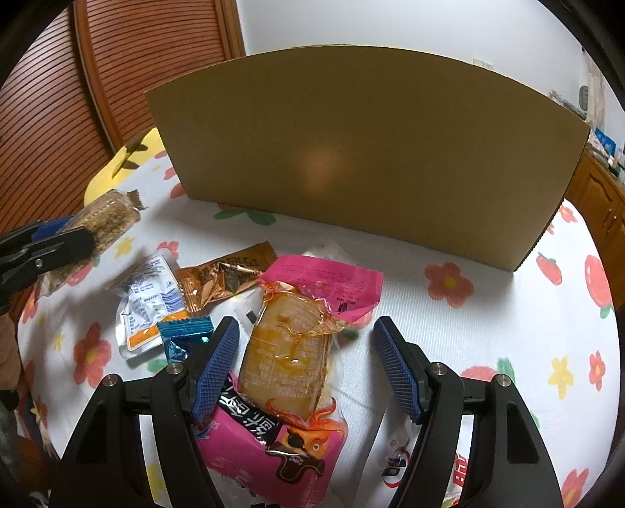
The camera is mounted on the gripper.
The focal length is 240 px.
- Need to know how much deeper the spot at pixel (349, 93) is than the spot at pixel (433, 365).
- 2.1 centimeters
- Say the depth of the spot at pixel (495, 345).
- 10.2 centimeters
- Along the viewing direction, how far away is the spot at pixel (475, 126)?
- 7.8 centimeters
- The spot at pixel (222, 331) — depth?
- 9.7 centimeters
